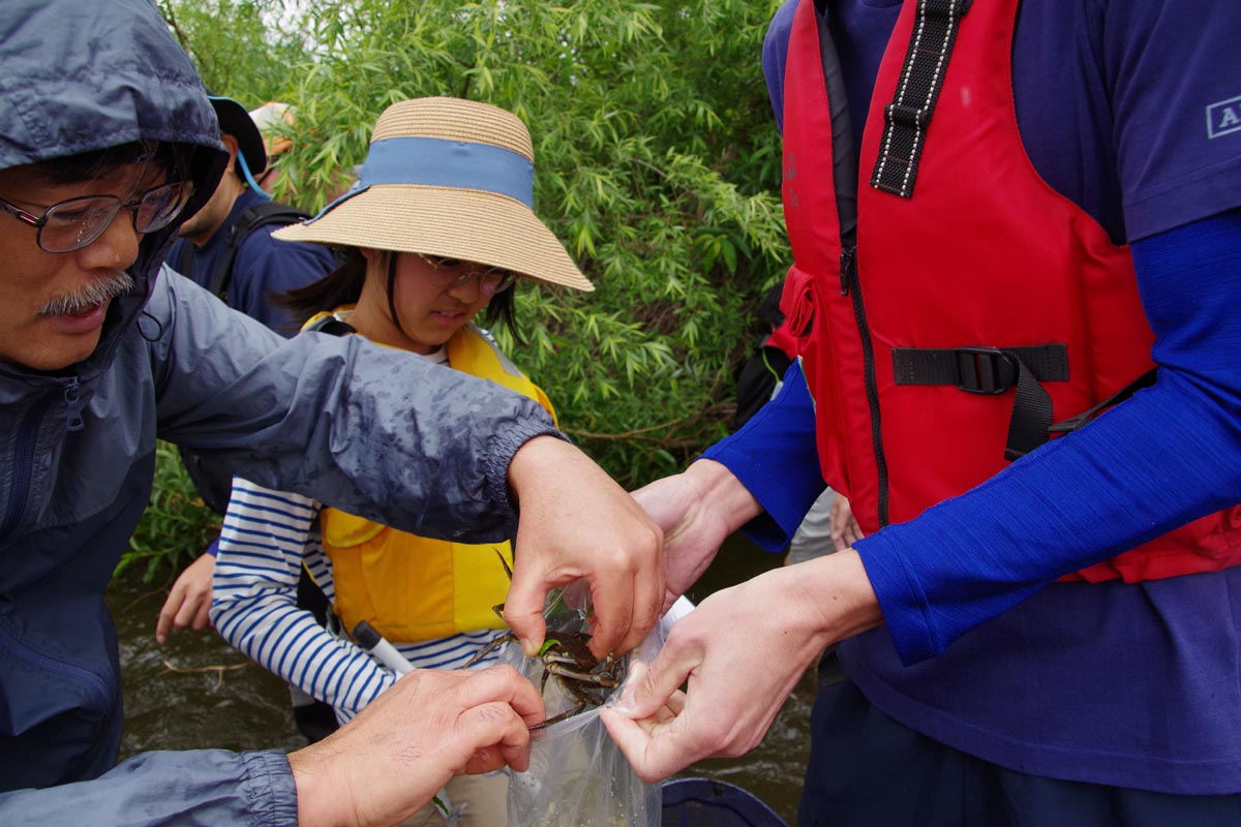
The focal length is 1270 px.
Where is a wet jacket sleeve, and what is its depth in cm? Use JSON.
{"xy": [336, 418], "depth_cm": 122.3}
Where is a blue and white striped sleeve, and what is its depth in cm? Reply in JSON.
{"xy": [273, 602], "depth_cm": 142.0}
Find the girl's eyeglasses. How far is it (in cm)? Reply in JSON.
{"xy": [465, 273], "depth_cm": 152.4}
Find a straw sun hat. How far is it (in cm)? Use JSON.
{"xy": [447, 192], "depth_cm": 153.8}
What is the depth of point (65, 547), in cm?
112.3
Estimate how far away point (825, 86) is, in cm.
111.2
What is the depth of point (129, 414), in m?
1.156
